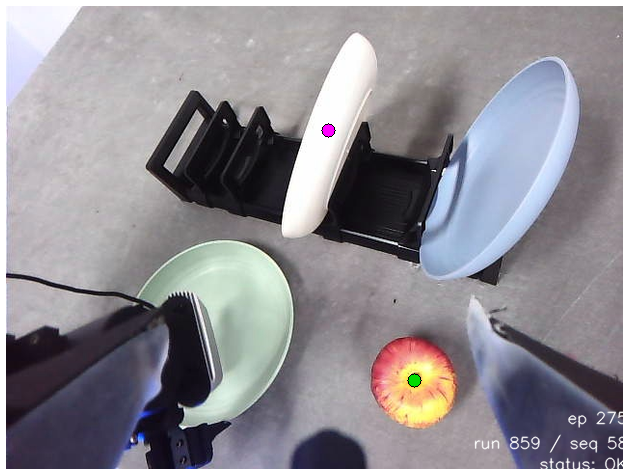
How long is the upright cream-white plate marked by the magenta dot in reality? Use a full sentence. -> Physically, the upright cream-white plate marked by the magenta dot is about 0.174 m in length.
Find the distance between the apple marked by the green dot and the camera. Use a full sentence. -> The apple marked by the green dot sits 0.349 m from the camera.
